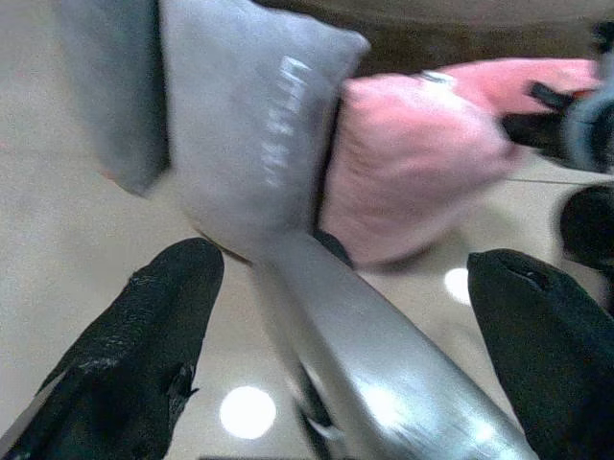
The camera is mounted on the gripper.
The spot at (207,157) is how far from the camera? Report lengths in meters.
Depth: 0.498 m.
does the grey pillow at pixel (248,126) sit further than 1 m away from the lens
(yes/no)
No
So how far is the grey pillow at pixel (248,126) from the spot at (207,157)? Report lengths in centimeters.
About 9.0 cm.
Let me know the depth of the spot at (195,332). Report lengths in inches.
I'd say 3.3 in.
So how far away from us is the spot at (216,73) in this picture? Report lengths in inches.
Maybe 16.9 in.
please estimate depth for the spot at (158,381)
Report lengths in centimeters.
Around 6.7 cm.
